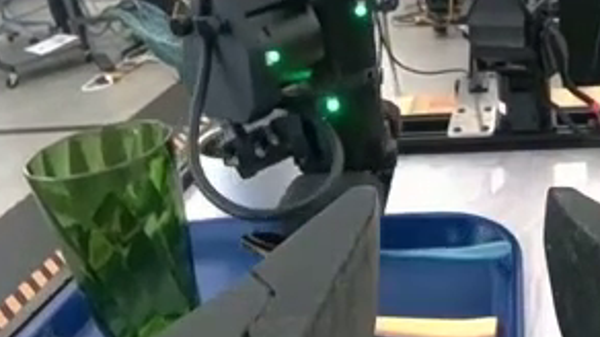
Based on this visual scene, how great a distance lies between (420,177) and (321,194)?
0.28 meters

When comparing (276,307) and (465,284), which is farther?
(465,284)

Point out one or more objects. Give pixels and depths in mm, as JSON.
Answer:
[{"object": "cup", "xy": [118, 229], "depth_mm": 428}]

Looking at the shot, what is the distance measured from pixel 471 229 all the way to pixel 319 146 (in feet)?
0.56

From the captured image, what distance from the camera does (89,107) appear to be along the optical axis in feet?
12.63

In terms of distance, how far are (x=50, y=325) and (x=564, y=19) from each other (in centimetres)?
80.3

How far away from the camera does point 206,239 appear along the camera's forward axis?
617mm

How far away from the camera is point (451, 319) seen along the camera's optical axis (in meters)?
0.47

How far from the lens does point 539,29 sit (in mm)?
612

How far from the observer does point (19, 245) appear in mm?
2619

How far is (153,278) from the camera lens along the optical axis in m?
0.45

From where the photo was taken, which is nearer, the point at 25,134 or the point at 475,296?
the point at 475,296

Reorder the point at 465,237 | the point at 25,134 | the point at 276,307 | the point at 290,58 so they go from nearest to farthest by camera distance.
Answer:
the point at 276,307 < the point at 290,58 < the point at 465,237 < the point at 25,134

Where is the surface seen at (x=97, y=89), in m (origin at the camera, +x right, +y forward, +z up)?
(-1.179, 4.138, 0.481)

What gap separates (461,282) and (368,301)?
428 mm

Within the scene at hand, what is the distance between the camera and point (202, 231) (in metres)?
0.62

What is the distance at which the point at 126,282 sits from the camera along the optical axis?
0.45 metres

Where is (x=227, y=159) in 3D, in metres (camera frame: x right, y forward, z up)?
(-0.047, 0.461, 0.007)
